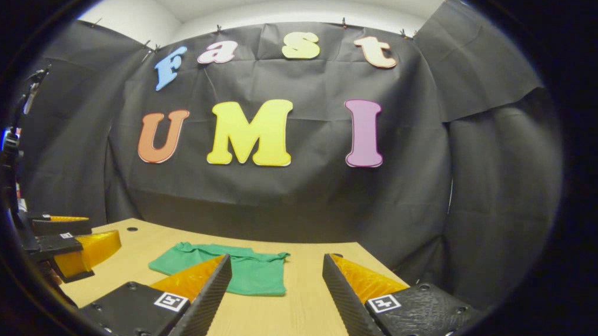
Estimate depth: the spot at pixel 287,34.
A. 16.1 inches B. 22.9 inches C. 32.5 inches
C. 32.5 inches
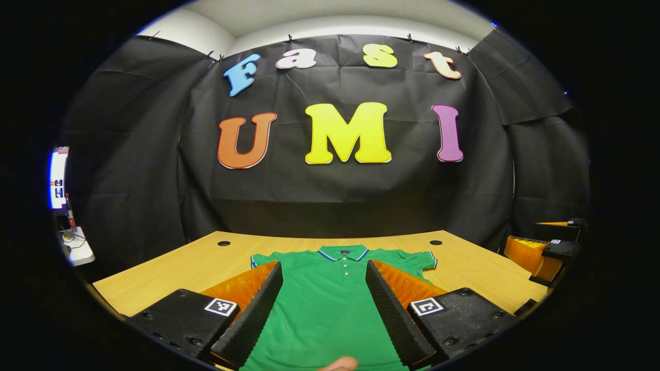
Estimate depth: the spot at pixel 254,284.
A. 3.7 inches B. 2.0 inches
A. 3.7 inches
